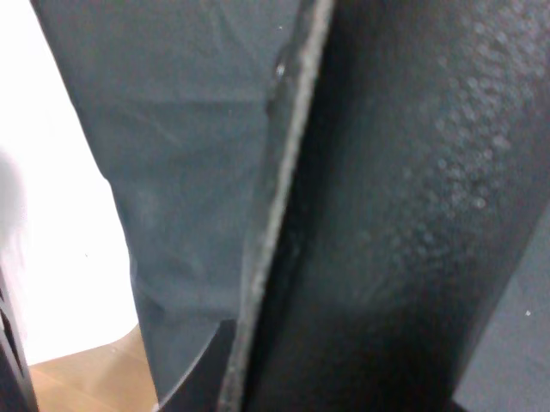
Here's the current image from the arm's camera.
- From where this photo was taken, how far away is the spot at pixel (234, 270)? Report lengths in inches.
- about 13.2in
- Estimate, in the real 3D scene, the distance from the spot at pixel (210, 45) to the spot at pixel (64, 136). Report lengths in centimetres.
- about 11.4cm
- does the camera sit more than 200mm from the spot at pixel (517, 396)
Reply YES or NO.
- YES
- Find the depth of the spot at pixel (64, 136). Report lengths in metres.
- about 0.343m
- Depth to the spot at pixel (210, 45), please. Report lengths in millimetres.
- about 312mm
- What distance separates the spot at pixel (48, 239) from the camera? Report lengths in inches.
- about 14.5in
